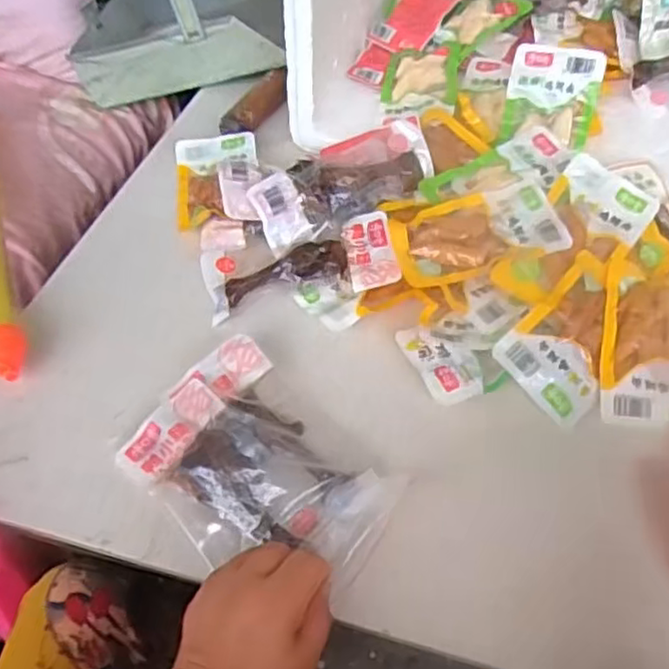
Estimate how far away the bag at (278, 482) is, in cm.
45.3
